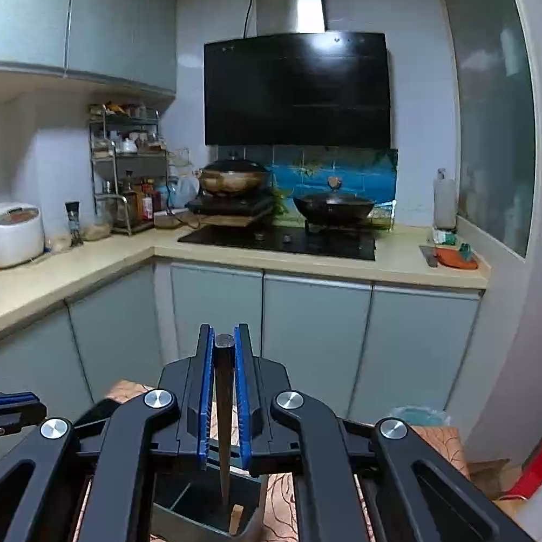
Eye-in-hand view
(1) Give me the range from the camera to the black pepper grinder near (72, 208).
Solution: 47.9in
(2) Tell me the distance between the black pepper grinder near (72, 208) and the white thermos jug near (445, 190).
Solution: 60.2in
